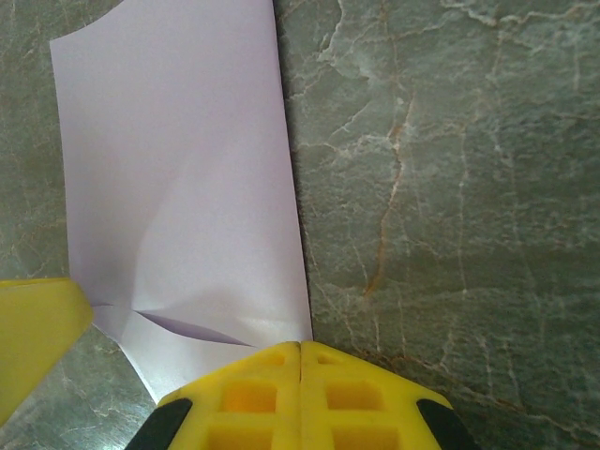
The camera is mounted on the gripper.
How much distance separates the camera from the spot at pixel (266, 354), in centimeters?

approximately 8.2 centimeters

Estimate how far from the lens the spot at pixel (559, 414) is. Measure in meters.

approximately 0.066 meters

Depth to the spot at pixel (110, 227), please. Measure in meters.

approximately 0.128 meters

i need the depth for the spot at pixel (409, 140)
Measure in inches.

approximately 2.9 inches

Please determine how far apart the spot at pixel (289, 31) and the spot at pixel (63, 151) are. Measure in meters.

approximately 0.105 meters

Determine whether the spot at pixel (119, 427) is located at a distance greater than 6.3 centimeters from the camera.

yes

